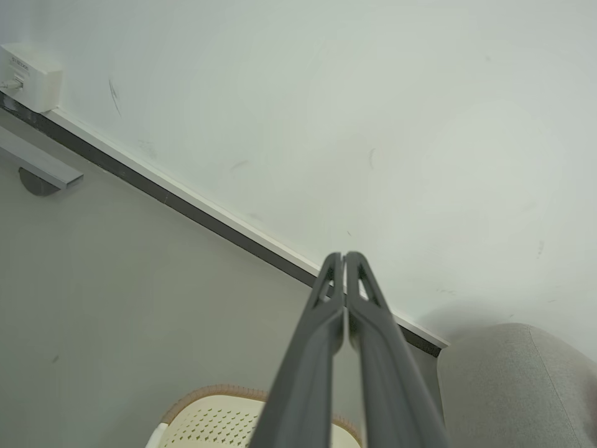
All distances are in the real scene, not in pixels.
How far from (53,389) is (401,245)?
2.074ft

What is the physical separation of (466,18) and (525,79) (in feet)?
0.44

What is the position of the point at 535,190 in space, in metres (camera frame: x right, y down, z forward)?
(0.454, -0.066, 0.530)

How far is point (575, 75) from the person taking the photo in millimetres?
424

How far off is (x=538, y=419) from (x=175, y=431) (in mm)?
525

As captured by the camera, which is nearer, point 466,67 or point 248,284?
point 466,67

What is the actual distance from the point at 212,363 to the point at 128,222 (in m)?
0.33

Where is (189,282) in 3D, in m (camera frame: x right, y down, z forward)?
(-0.215, 0.116, 0.630)

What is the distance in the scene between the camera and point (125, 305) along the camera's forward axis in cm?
54.1

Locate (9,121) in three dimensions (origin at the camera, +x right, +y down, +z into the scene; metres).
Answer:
(-0.558, -0.197, 0.636)

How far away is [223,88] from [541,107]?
0.55 m

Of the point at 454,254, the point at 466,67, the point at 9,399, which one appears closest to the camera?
the point at 9,399

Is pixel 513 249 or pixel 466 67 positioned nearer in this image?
pixel 466 67

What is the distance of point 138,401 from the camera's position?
456mm

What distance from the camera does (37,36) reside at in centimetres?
58.6

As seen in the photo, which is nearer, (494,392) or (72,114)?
(494,392)

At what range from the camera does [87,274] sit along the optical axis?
0.54 m

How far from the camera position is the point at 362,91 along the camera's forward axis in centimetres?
51.4

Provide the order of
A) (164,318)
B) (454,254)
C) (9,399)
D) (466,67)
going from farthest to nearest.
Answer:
1. (454,254)
2. (164,318)
3. (466,67)
4. (9,399)

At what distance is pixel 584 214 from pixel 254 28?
0.70 meters

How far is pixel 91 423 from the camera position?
0.41 metres

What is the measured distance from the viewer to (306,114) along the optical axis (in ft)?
1.82

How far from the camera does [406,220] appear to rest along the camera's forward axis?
0.63m
